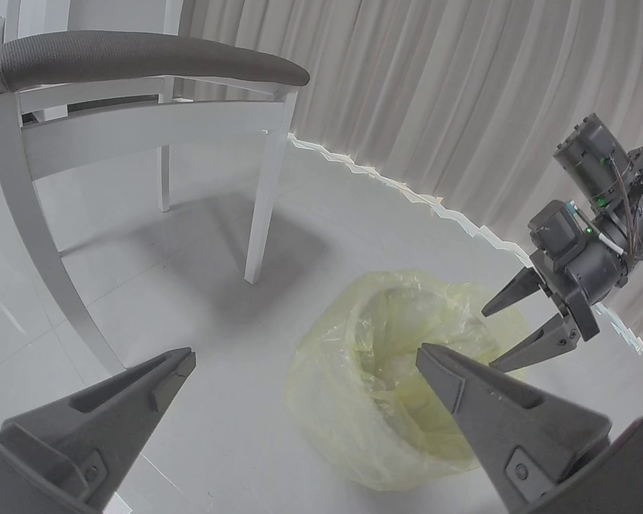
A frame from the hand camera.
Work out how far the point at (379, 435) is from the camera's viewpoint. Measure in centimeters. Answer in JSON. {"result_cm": 17.4}
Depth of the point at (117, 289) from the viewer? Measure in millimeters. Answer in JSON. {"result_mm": 410}
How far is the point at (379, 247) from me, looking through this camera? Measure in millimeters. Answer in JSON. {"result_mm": 826}
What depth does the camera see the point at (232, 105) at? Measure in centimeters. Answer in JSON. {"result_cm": 23.3}
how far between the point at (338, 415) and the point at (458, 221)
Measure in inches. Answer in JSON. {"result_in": 53.3}
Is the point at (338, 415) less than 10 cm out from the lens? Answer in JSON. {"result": false}
